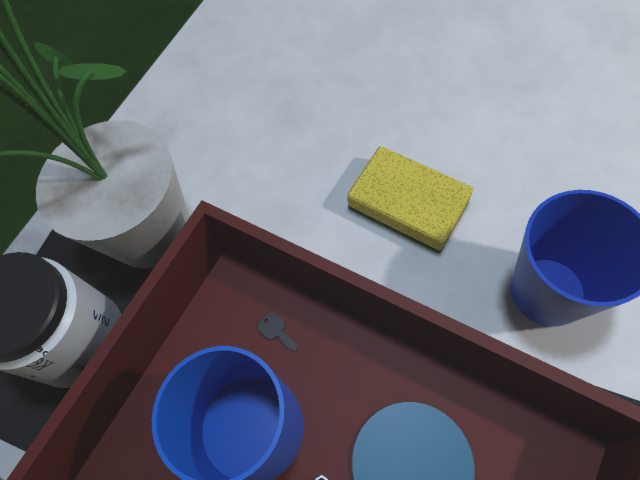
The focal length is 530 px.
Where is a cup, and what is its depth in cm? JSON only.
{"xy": [577, 258], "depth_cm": 45.2}
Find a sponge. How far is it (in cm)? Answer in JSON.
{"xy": [409, 198], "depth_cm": 48.4}
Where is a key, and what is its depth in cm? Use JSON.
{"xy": [275, 330], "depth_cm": 46.5}
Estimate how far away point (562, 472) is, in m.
0.402
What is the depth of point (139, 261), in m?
0.481
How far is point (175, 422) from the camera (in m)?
0.375
